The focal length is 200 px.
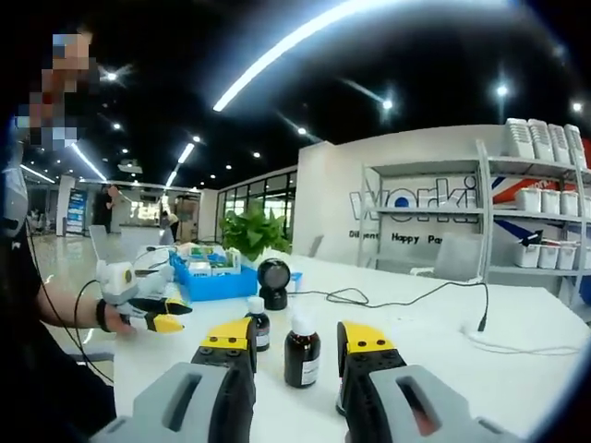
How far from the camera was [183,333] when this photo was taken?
0.960 ft

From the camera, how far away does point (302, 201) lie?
12.572 ft

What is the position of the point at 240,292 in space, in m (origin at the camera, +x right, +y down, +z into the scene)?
(-0.194, 0.197, 0.556)

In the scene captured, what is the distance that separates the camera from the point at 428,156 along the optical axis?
2.192 meters

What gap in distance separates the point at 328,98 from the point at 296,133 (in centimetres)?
118.9

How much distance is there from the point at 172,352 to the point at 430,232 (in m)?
2.736

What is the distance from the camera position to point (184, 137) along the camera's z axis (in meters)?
3.347

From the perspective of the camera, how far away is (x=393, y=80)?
1658mm

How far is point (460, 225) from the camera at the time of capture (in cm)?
189.1

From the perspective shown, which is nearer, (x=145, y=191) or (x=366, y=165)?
(x=366, y=165)

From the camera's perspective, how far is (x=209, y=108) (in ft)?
8.109

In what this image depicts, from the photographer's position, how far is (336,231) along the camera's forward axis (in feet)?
10.765

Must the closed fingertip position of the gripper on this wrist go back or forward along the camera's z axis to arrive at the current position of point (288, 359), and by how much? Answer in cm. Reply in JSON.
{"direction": "forward", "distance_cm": 8.0}

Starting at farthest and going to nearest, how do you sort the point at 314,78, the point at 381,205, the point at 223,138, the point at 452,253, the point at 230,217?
the point at 223,138 > the point at 381,205 > the point at 314,78 > the point at 452,253 > the point at 230,217

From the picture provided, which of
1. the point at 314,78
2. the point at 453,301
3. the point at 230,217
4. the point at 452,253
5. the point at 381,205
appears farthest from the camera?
the point at 381,205

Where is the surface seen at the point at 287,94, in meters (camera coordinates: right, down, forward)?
(-0.225, -1.866, 2.271)

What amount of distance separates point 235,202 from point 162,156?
2.996m

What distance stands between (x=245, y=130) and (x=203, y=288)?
3.604 m

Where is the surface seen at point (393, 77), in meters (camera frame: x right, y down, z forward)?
(1.053, -1.766, 1.594)

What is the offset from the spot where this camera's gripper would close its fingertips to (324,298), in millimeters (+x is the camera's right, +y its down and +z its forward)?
(56, 172, 471)

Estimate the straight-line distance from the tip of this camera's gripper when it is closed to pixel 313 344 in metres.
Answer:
0.120

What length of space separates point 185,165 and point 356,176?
501.3 cm

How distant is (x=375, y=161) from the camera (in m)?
2.821

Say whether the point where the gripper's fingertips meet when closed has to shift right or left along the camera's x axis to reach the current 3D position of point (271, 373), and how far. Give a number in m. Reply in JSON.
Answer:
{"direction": "left", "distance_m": 0.060}

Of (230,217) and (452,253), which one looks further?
(452,253)

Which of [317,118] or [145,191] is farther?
[145,191]

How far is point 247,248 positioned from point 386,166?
2.082m
